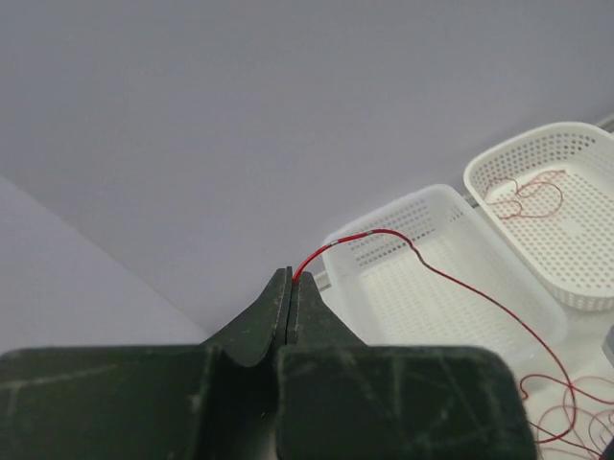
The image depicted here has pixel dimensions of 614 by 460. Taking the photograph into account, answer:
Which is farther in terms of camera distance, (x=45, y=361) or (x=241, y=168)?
(x=241, y=168)

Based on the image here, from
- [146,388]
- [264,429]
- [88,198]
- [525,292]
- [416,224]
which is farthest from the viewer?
[416,224]

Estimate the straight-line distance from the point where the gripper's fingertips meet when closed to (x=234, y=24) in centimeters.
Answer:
44.1

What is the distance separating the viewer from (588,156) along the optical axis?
670mm

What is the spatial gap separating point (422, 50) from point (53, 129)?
0.534 meters

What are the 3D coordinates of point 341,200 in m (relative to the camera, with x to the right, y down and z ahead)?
(0.058, -0.065, 0.704)

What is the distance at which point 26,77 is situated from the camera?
1.437 ft

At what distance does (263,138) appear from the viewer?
0.585 m

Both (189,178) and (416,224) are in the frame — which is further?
(416,224)

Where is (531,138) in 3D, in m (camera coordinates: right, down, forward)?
(0.418, -0.183, 0.701)

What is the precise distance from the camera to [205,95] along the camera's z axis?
1.703 ft

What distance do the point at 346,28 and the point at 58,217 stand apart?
505 mm

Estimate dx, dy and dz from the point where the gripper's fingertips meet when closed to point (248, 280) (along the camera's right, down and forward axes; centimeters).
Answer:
(-11.7, 7.5, 61.3)

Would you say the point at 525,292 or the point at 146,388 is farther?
the point at 525,292

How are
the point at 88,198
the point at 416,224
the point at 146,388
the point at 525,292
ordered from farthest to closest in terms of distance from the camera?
the point at 416,224 → the point at 88,198 → the point at 525,292 → the point at 146,388

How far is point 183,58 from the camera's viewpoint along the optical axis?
0.479m

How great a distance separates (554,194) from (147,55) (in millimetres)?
707

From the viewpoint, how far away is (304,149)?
616 mm

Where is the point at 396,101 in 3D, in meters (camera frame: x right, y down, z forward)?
(0.142, -0.220, 0.612)

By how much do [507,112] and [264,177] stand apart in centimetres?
46.4

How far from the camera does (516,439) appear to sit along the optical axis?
1.16 inches

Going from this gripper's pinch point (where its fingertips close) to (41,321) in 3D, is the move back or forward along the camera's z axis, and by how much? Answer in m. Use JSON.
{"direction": "forward", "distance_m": 0.289}

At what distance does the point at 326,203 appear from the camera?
2.290 feet

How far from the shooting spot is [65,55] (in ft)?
1.431

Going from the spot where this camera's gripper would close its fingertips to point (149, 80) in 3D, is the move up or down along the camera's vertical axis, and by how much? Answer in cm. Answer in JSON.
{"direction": "up", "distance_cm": 21.8}

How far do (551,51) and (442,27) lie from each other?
22.7 centimetres
